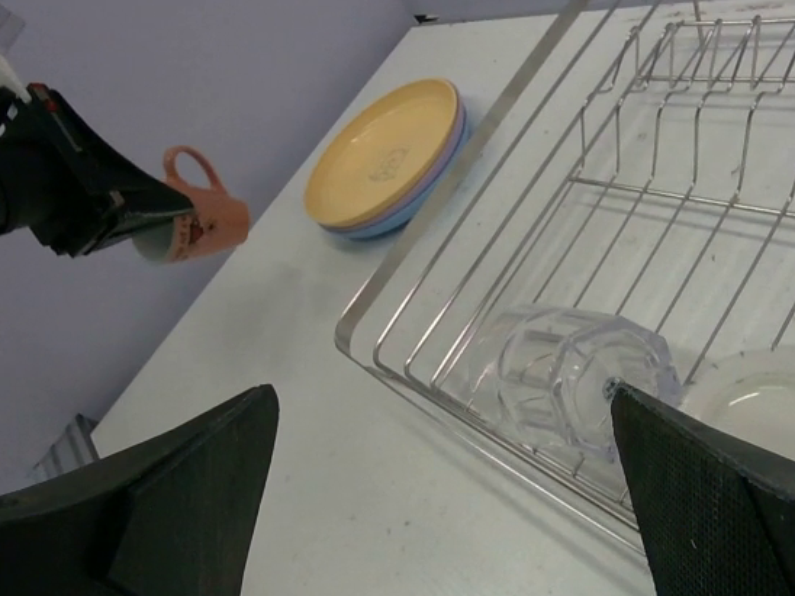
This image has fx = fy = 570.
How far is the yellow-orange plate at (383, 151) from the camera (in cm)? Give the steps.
Real size ≈ 19.5 cm
Opposite edges: (316, 220), (451, 84)
Size in pixels = √((451 − 316)² + (220 − 84)²) = 192 px
Distance = focal length × real size / size in pixels = 570 × 19.5 / 192 = 57.9 cm
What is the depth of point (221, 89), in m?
0.713
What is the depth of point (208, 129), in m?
0.718
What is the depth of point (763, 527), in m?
0.077
